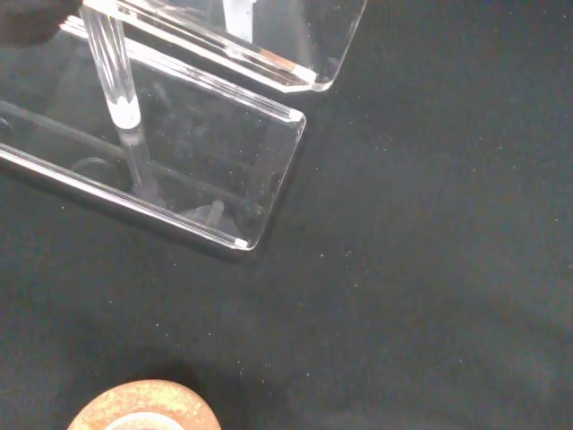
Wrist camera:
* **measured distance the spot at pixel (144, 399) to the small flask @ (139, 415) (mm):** 7
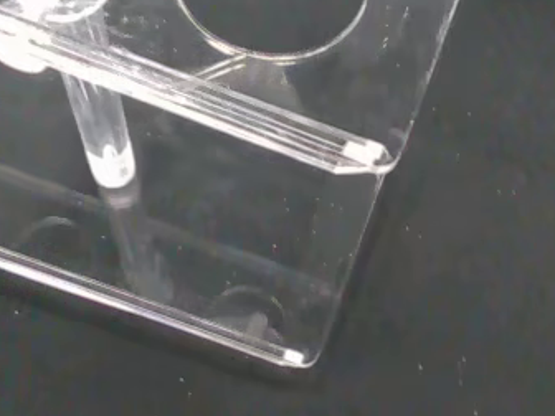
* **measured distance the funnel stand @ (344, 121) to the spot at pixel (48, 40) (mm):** 69
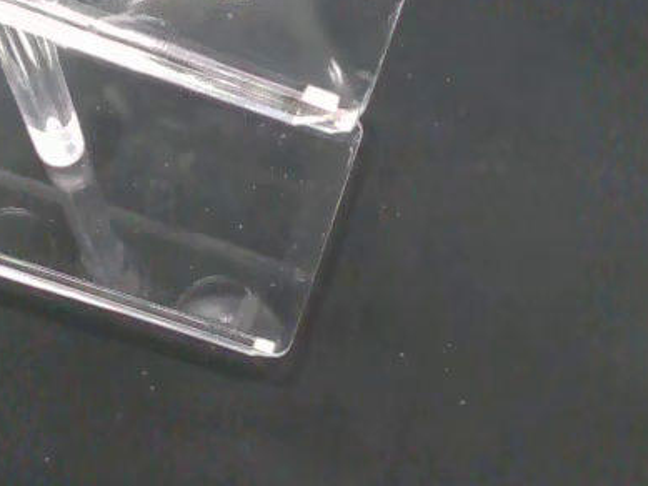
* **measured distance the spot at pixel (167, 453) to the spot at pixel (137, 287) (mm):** 58
